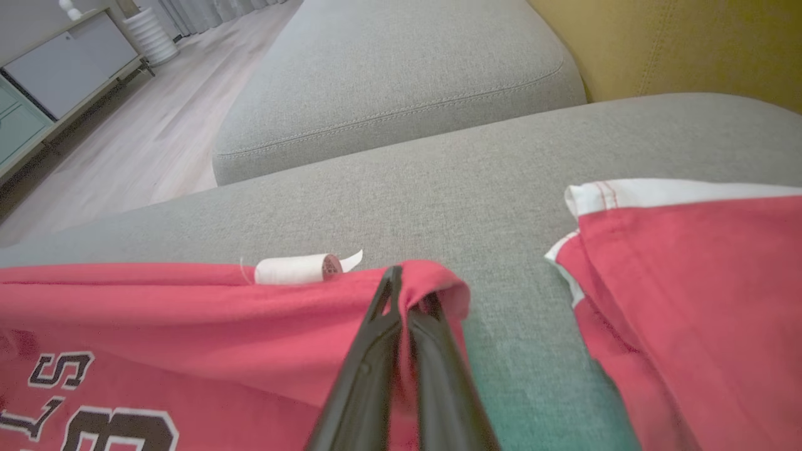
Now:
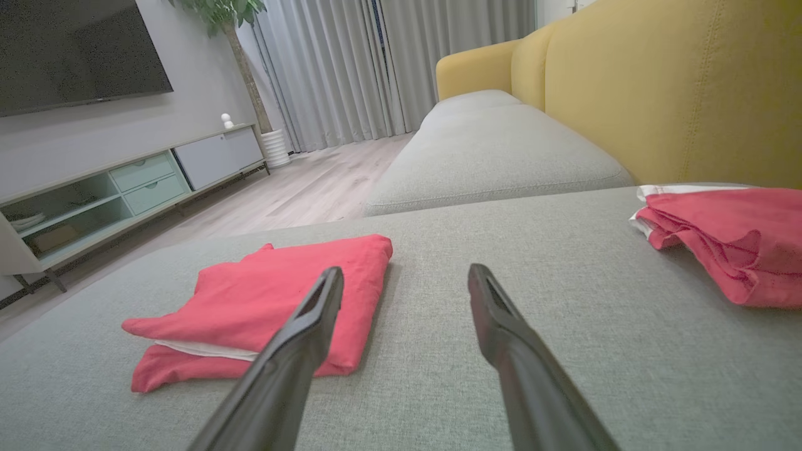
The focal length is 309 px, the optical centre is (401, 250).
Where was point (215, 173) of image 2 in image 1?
[77, 89]
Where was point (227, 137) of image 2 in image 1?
[75, 35]
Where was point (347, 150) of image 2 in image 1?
[247, 24]
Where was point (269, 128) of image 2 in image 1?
[134, 8]
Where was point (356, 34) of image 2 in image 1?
out of view
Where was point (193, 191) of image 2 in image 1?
[56, 122]
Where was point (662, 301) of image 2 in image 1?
out of view
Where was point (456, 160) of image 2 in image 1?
[331, 59]
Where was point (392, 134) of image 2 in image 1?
out of view
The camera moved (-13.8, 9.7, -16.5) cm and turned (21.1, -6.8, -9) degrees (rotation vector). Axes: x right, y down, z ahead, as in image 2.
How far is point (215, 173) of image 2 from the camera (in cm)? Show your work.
Match in image 1: (77, 89)
Lens distortion: too large to triangulate
Depth by eye ≈ 241.5 cm
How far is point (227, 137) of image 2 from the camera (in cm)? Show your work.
Match in image 1: (75, 35)
Lens distortion: too large to triangulate
Depth by eye ≈ 255.2 cm
